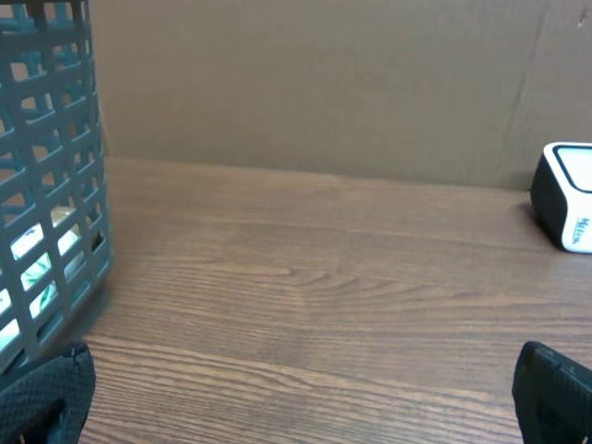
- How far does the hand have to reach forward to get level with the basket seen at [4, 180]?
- 12.9 cm
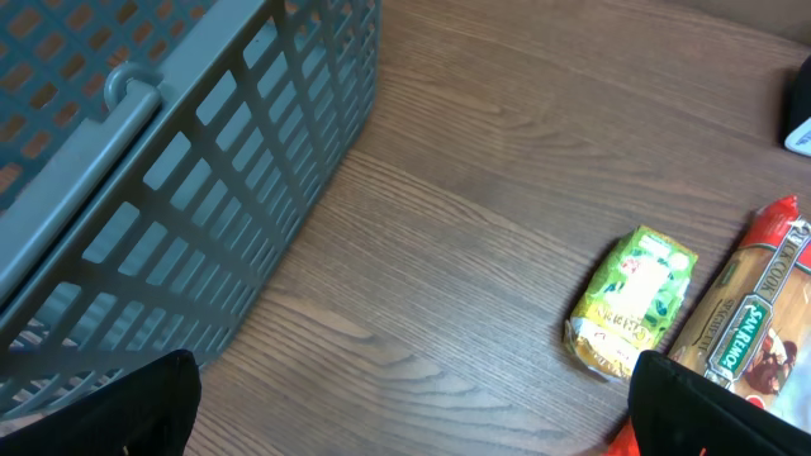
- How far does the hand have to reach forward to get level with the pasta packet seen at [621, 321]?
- 20.5 cm
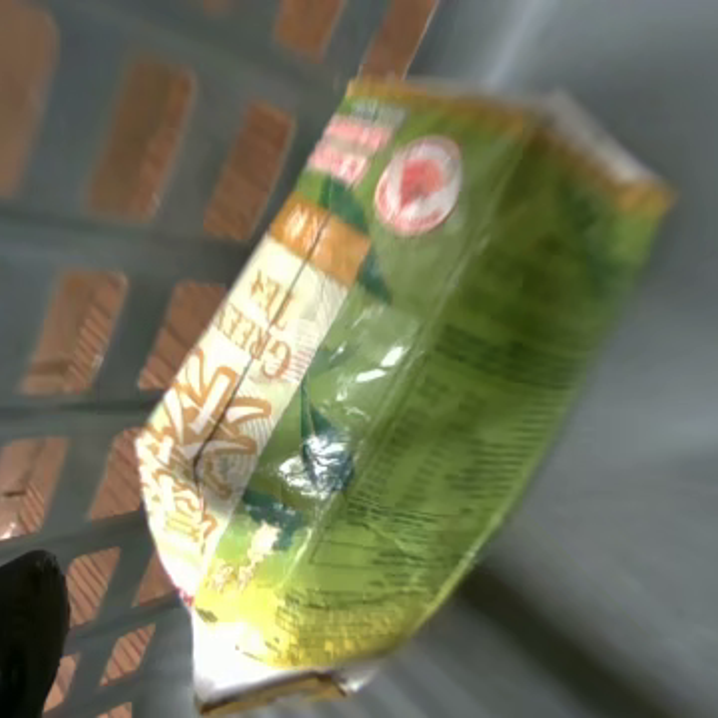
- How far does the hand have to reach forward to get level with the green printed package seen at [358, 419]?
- 1.9 cm
